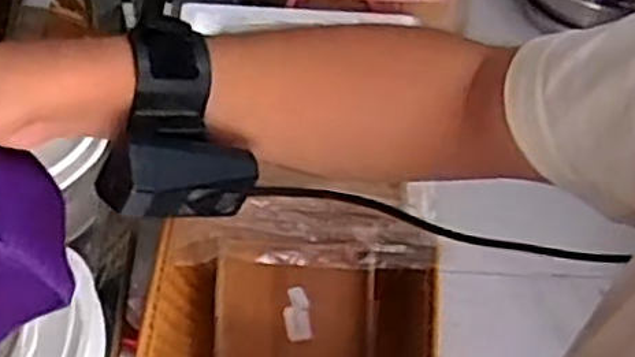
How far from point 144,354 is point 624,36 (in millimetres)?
796

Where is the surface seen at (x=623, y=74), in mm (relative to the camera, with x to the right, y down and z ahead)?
(121, -42, 341)

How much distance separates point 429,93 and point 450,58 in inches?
0.91

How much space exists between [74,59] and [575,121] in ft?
0.698

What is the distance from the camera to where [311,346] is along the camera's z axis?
1.076m

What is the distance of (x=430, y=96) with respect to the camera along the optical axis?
0.416m

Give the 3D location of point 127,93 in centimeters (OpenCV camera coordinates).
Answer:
(-8.3, -3.7, 36.4)

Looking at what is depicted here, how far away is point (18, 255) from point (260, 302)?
0.693 m

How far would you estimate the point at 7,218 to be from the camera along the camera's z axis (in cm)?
37.9

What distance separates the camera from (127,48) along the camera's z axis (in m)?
0.363

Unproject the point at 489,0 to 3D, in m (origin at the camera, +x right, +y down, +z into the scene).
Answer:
(0.372, -0.388, 1.844)

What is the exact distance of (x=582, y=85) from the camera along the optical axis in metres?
0.355

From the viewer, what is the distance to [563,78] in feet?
1.193

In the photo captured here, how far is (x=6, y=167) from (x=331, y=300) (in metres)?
0.734

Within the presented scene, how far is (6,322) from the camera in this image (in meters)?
0.414

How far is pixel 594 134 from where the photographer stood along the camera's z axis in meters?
0.354

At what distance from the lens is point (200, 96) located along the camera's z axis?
383mm
